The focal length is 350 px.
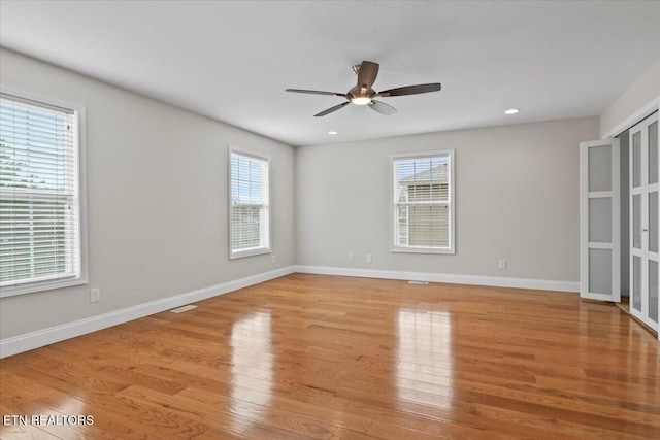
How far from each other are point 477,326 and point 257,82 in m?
3.35

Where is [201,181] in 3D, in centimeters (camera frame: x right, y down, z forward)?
(-175, -52, 477)

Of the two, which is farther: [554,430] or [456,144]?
[456,144]

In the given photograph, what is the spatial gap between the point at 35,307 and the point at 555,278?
20.5 feet

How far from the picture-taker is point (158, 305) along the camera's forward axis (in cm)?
412

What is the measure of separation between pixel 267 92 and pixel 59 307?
293 centimetres

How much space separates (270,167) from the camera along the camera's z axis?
245 inches

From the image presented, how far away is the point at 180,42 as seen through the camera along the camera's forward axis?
2.78 m

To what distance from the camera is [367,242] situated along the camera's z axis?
6.38 m

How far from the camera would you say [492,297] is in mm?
4754

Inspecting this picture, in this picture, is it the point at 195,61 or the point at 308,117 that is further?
the point at 308,117

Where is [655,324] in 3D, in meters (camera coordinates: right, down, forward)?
(3.05, 0.98, 3.28)

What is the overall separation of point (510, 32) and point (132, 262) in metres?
4.18

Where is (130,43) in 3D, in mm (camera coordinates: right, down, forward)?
(-1586, -1401, 2779)

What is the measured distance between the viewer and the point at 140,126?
394 cm

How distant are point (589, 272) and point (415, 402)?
12.4 ft

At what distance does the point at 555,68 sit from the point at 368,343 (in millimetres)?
3104

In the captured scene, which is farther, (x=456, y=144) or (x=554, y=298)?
(x=456, y=144)

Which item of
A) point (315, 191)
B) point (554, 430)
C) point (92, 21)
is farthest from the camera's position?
point (315, 191)

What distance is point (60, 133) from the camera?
3.22 m

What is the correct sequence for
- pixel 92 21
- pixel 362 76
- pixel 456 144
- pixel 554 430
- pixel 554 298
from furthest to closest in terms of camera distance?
1. pixel 456 144
2. pixel 554 298
3. pixel 362 76
4. pixel 92 21
5. pixel 554 430

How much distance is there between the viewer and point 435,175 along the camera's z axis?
5.90 m

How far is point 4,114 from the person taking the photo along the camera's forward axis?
9.40 ft
